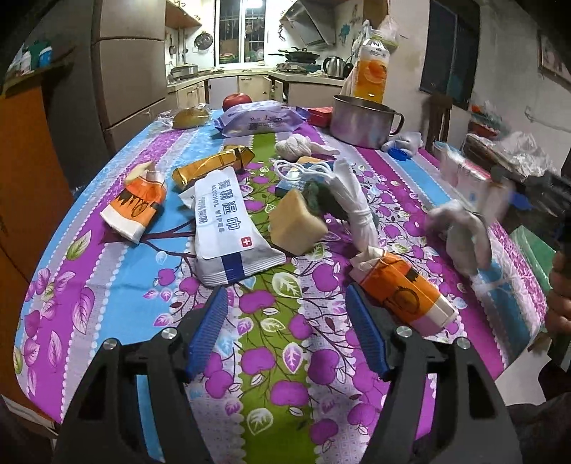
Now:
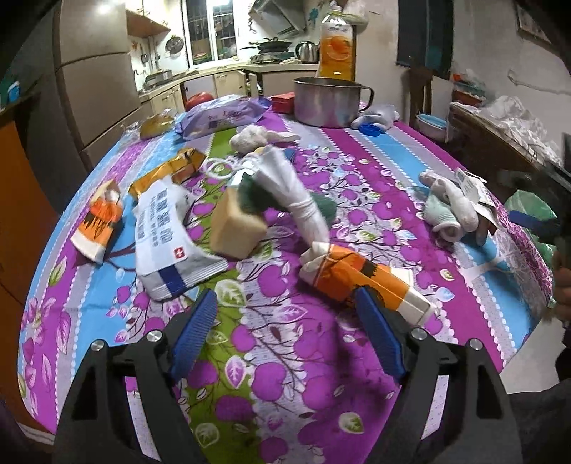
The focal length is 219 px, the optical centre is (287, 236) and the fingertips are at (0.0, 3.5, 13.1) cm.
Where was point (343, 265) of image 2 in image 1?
[392, 268]
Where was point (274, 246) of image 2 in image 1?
[325, 248]
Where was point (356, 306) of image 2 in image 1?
[394, 306]
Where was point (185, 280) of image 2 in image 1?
[245, 268]
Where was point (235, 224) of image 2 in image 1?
[304, 222]
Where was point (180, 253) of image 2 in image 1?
[248, 242]
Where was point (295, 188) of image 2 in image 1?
[360, 197]
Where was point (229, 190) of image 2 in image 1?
[295, 191]
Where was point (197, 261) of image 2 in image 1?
[261, 252]
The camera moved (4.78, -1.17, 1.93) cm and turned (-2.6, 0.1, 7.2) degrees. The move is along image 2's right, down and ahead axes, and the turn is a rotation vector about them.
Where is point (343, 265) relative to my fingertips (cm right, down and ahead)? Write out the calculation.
Match in image 1: (392, 268)
Lens distortion: too large to triangulate
Depth by eye ≈ 13.7 cm
Right of the camera = (x − centre x) × depth ÷ focal length = (343 − 287) × 13.7 ÷ 219 = 3.5 cm
Down from the camera = (y − centre y) × depth ÷ focal length = (265 − 236) × 13.7 ÷ 219 = 1.8 cm
From the fingertips = (right, down, depth) − fingertips = (3.5, 1.8, 13.7) − (0.0, 3.5, 13.1) = (3.5, -1.7, 0.6) cm
Between the fingers? maybe
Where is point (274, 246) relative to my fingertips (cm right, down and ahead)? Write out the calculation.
Match in image 1: (325, 248)
Lens distortion: small
With the camera's turn undone = (325, 248) rotated by (2.6, -0.1, -7.2) degrees = (325, 233)
Disparity in x = 325 − 274 = 51 px
Pixels from centre = 325 − 287 = 38 px
Depth = (focal length × move right − pixels from centre × move ahead) ÷ disparity = (219 × 4.78 − 38 × 1.93) ÷ 51 = (1046.82 − 73.34) ÷ 51 = 973.48 ÷ 51 = 19.1 cm
Right of the camera = (x − centre x) × depth ÷ focal length = (274 − 287) × 19.1 ÷ 219 = -1.1 cm
Down from the camera = (y − centre y) × depth ÷ focal length = (246 − 236) × 19.1 ÷ 219 = 0.9 cm
From the fingertips = (right, down, depth) − fingertips = (-1.1, 0.9, 19.1) − (0.0, 3.5, 13.1) = (-1.1, -2.6, 6.0) cm
Between the fingers? no
